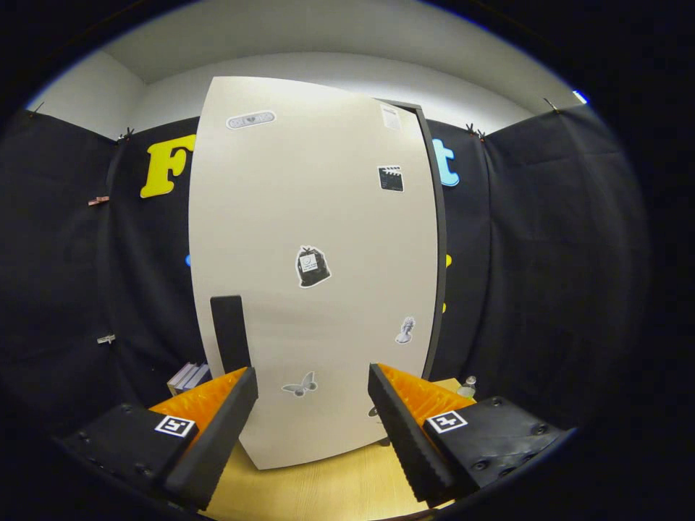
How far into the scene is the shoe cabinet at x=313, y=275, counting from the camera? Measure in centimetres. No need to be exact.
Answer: about 29 cm
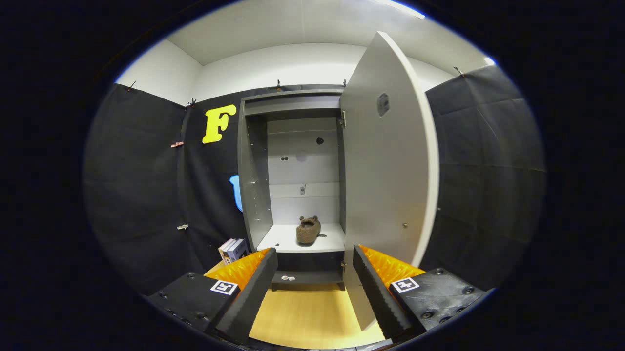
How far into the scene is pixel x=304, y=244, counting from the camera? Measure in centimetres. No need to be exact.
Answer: about 57 cm
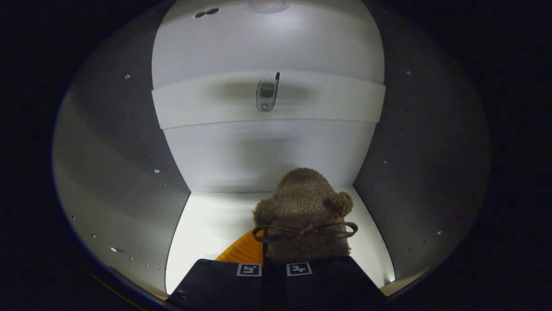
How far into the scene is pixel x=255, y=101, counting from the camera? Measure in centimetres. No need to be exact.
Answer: about 18 cm
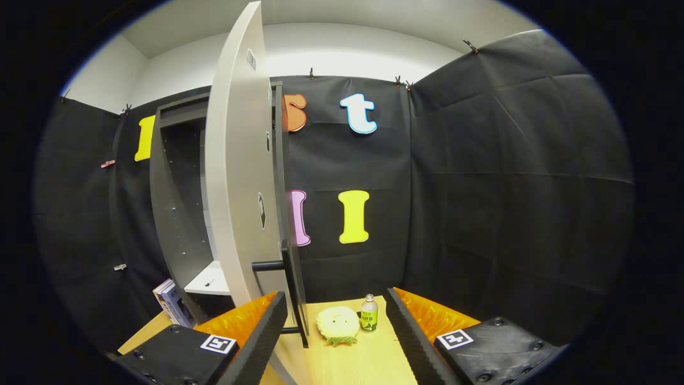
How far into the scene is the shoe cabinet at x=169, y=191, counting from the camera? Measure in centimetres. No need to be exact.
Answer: about 47 cm
